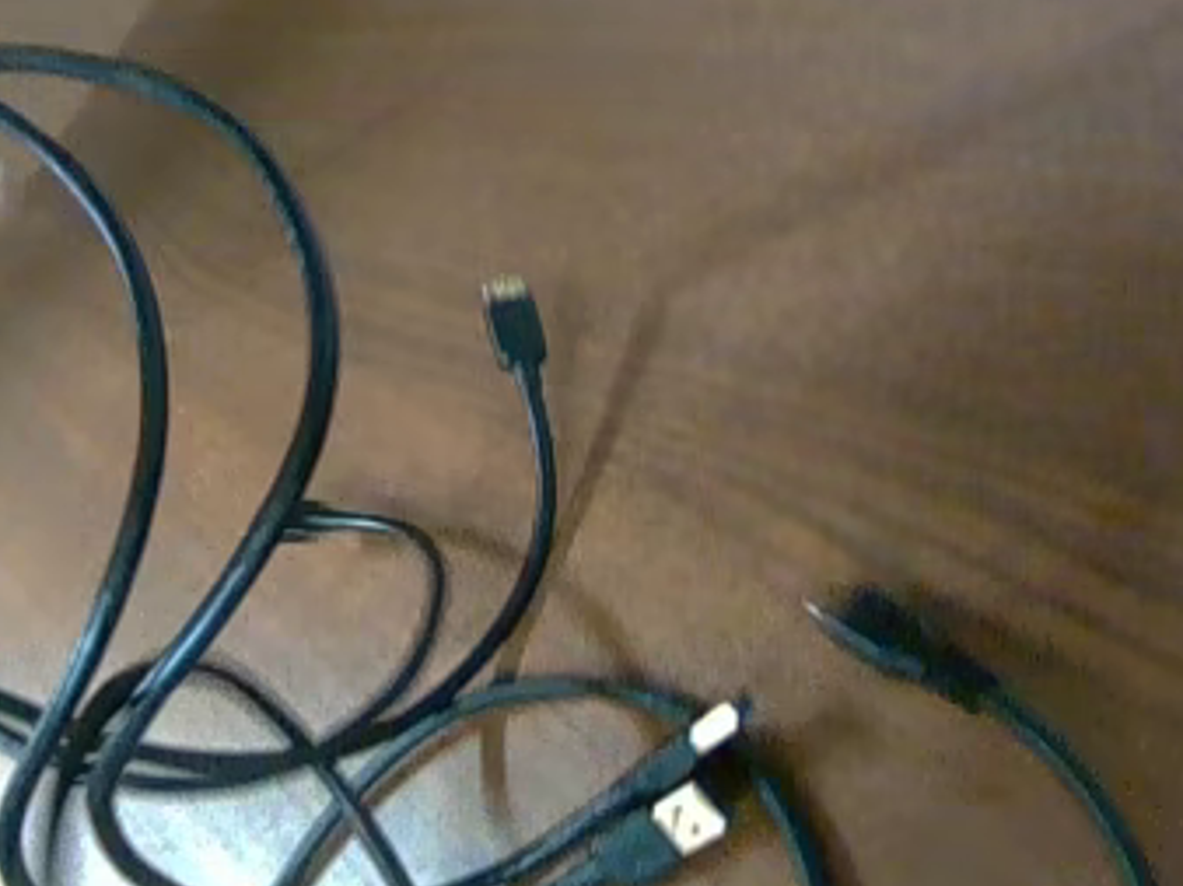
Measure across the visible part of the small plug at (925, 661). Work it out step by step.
True size ≈ 3.6 cm
Opposite edges: (842, 605), (982, 699)
Size in the image = √((982 - 842)² + (699 - 605)²) = 169 px
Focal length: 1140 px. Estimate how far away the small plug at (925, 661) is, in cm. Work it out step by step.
Depth = focal length × true size / size in the image = 1140 × 3.6 / 169 = 24.3 cm
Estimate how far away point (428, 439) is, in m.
0.386
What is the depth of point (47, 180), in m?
0.821
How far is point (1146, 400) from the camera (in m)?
0.232
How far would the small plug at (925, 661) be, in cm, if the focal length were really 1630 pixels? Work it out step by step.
Depth = focal length × true size / size in the image = 1630 × 3.6 / 169 = 34.7 cm
